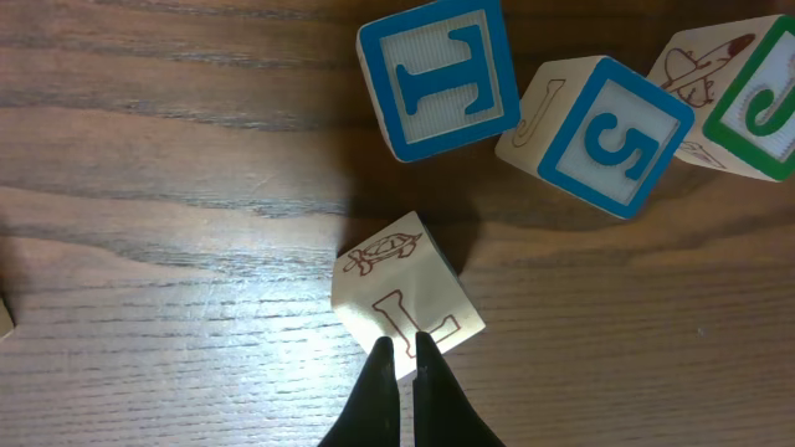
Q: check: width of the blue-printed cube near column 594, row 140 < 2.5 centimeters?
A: No
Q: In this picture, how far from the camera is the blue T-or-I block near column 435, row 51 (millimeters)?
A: Depth: 85 millimeters.
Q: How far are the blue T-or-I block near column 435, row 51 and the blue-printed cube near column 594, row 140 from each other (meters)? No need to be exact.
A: ~0.04 meters
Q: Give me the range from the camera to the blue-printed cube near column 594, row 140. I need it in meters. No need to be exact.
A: The camera is 0.09 meters from the blue-printed cube near column 594, row 140.
